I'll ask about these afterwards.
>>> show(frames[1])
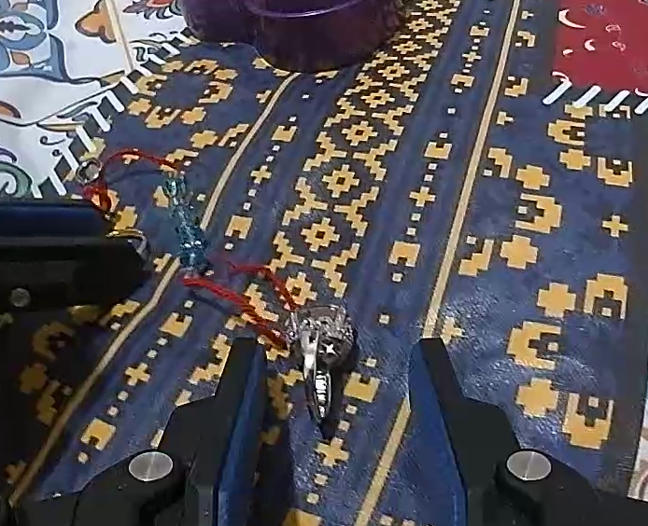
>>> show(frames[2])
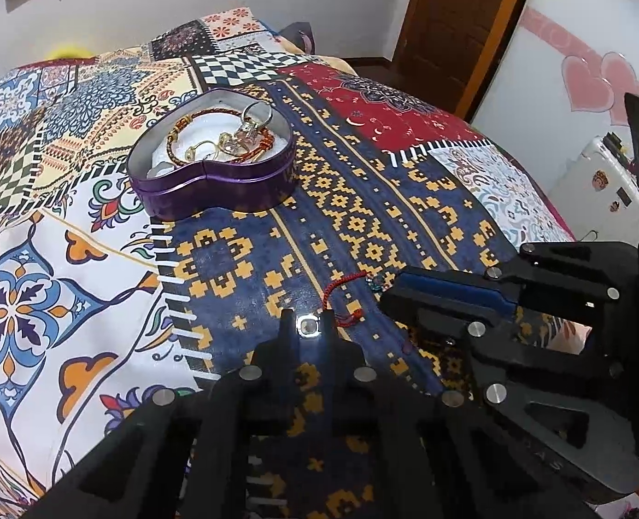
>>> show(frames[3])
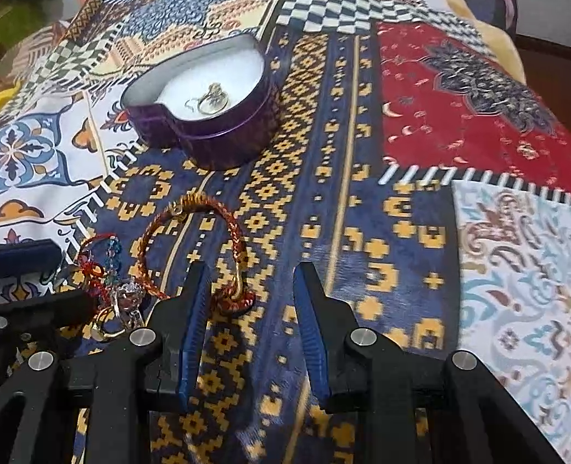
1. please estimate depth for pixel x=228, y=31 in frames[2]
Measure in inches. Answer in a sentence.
Pixel x=228, y=31 in frames[2] appears at a camera distance of 18.3 in.
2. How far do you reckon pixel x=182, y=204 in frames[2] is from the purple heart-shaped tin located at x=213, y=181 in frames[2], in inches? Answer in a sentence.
Measured point to point, pixel x=182, y=204 in frames[2] and the purple heart-shaped tin located at x=213, y=181 in frames[2] are 0.9 in apart.
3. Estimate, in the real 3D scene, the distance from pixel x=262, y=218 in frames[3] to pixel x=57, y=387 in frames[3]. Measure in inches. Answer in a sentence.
Measured in 3D, the distance from pixel x=262, y=218 in frames[3] to pixel x=57, y=387 in frames[3] is 4.4 in.
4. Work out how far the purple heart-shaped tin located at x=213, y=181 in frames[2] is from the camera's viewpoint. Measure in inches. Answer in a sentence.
The camera is separated from the purple heart-shaped tin located at x=213, y=181 in frames[2] by 5.4 in.
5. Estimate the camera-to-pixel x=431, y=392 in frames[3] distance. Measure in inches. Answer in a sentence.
Pixel x=431, y=392 in frames[3] appears at a camera distance of 2.8 in.
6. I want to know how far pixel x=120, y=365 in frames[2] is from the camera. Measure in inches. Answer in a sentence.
In camera coordinates, pixel x=120, y=365 in frames[2] has a depth of 3.7 in.
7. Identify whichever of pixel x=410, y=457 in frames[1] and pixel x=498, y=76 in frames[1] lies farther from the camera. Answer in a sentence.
Measured from the camera, the farther of pixel x=410, y=457 in frames[1] and pixel x=498, y=76 in frames[1] is pixel x=498, y=76 in frames[1].
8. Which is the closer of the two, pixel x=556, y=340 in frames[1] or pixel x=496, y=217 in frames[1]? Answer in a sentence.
Of pixel x=556, y=340 in frames[1] and pixel x=496, y=217 in frames[1], nearest the camera position is pixel x=556, y=340 in frames[1].
